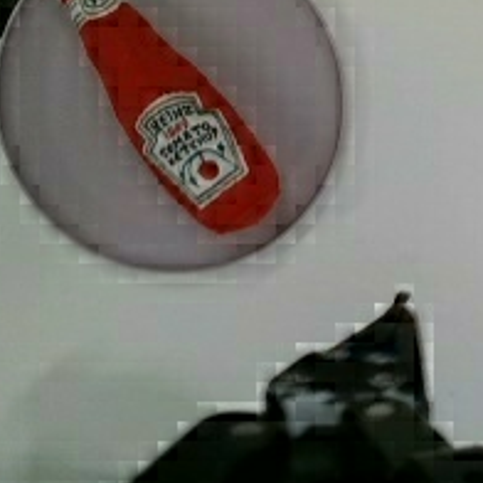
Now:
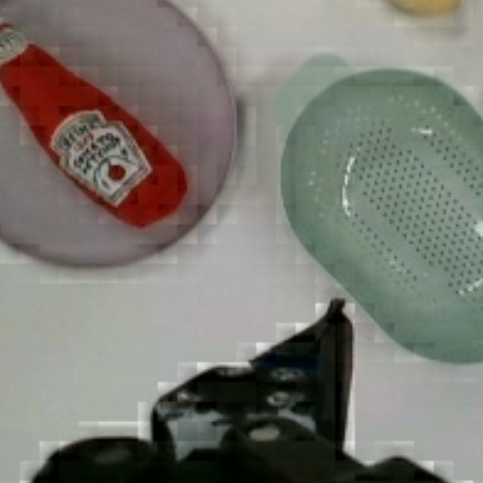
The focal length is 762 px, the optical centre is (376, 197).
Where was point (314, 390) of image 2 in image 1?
on the gripper
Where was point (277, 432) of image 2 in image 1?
on the gripper
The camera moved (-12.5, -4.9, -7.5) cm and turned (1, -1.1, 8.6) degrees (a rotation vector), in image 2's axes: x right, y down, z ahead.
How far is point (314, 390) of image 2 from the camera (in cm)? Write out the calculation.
In image 1: it moves with the camera, so can't triangulate
Depth ≈ 11.8 cm
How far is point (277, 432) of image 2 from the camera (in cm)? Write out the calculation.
In image 1: it moves with the camera, so can't triangulate
Depth ≈ 10.3 cm
